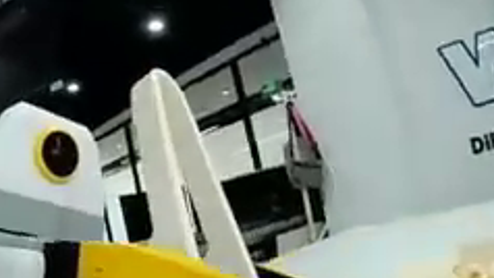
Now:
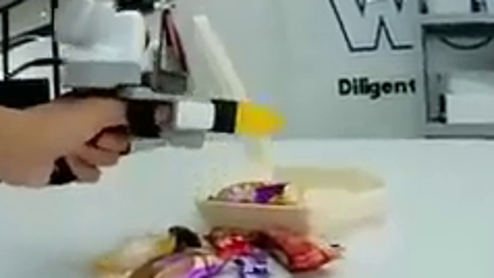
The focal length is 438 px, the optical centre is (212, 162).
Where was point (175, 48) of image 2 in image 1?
[305, 138]
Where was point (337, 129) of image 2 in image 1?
[479, 192]
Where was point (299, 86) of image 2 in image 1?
[433, 154]
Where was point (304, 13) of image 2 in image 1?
[422, 78]
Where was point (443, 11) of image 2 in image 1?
out of view
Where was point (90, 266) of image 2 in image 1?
out of view
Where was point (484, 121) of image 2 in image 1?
out of view
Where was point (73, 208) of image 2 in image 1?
out of view
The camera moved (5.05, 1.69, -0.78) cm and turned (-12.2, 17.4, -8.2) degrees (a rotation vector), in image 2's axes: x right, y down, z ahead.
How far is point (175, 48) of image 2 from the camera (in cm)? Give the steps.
In image 1: (305, 138)
Lens distortion: small
With the camera's turn undone = (305, 138) rotated by (12.2, -17.4, 8.2) degrees = (181, 47)
Parallax in x = 181 - 175 = 6 px, too small to triangulate
Depth ~ 276.9 cm
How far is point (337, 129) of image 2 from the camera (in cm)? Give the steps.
In image 1: (479, 192)
Lens distortion: too large to triangulate
Depth ~ 278.2 cm
